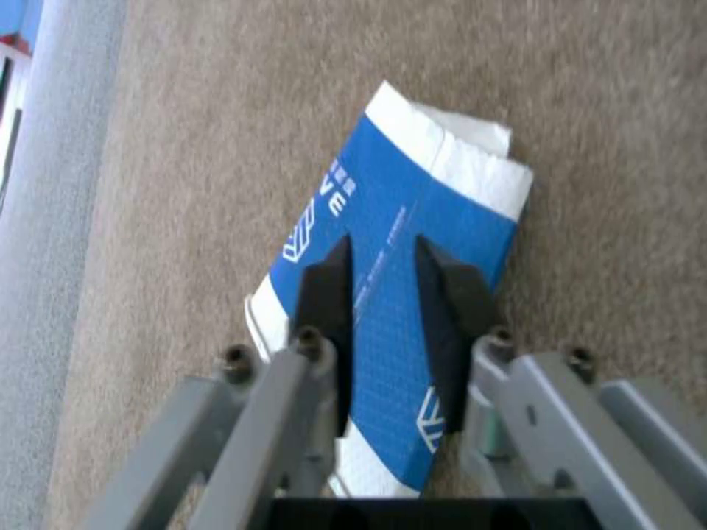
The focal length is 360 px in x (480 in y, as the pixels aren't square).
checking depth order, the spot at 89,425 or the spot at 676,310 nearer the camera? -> The spot at 676,310.
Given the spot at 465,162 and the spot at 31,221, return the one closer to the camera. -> The spot at 465,162.
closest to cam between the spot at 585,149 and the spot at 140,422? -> The spot at 585,149.
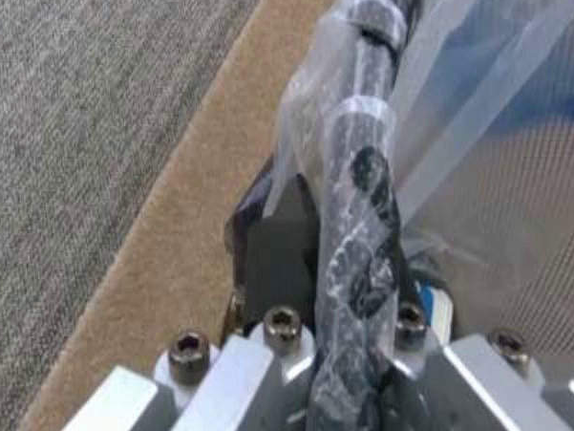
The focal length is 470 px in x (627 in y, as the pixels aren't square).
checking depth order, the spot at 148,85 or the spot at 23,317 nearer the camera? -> The spot at 23,317.
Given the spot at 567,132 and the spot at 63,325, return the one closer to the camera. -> The spot at 567,132.
